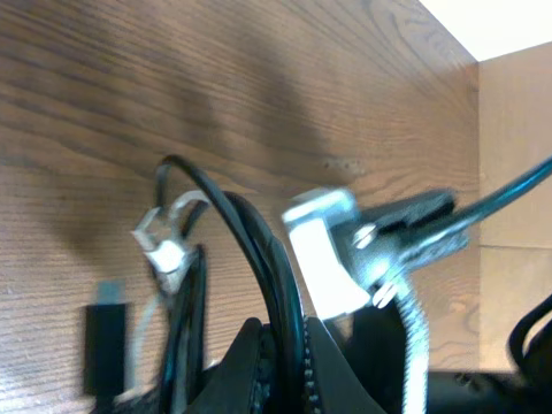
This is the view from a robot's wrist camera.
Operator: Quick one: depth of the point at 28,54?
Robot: I'd say 22.5 centimetres.
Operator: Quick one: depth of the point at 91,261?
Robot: I'd say 24.8 centimetres.
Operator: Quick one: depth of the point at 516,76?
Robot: I'd say 76.2 centimetres.
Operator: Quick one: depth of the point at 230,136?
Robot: I'd say 33.0 centimetres.
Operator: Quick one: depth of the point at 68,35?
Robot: I'd say 24.1 centimetres.
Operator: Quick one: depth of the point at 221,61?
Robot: I'd say 32.5 centimetres.
